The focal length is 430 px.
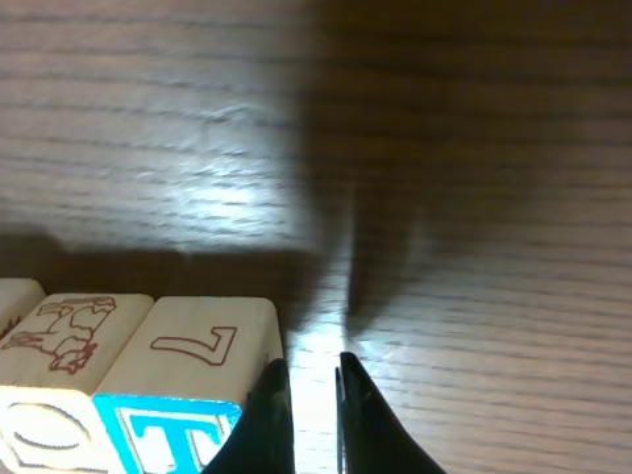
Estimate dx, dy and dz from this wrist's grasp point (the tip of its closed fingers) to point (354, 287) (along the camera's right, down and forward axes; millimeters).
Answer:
(12, -23, 2)

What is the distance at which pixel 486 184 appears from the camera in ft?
0.27

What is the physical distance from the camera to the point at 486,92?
0.07 m

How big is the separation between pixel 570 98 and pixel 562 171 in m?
0.01

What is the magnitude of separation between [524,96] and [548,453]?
0.10m

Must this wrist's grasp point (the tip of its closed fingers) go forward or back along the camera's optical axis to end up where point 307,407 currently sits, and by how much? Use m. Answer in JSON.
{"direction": "forward", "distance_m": 0.023}

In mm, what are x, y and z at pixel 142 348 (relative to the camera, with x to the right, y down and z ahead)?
(-36, 23, 88)

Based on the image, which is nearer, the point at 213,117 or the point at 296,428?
the point at 213,117

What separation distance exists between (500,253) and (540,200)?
0.52 inches

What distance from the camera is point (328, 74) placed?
76 mm

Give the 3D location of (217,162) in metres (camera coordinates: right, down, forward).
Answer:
(-0.020, -0.015, 0.086)

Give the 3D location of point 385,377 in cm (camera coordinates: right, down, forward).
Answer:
(1.8, 3.6, 11.0)

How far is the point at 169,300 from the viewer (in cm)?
10.2

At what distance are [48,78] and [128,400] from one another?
0.06 meters

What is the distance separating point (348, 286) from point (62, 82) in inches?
2.83

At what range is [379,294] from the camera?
97mm

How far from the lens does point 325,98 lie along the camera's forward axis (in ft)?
0.26

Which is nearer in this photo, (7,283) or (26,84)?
(26,84)

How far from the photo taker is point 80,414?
82mm

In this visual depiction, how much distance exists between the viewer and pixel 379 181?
84mm

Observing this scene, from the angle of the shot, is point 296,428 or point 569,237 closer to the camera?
point 569,237

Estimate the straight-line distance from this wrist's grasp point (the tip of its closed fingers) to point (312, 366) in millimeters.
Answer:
16

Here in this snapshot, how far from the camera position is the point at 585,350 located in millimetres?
99

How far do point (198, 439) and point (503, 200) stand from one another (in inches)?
2.96

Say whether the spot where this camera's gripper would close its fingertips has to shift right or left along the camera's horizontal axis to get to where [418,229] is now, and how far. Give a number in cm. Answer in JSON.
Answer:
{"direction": "right", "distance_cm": 2.4}
